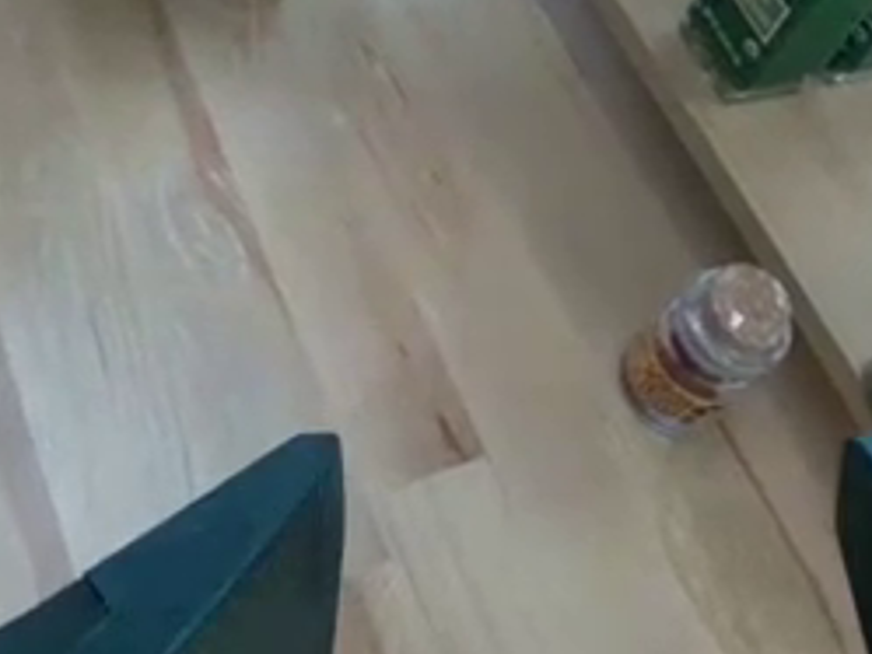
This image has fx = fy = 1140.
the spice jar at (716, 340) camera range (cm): 35.6
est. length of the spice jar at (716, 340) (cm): 6.6
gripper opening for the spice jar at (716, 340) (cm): 3.5
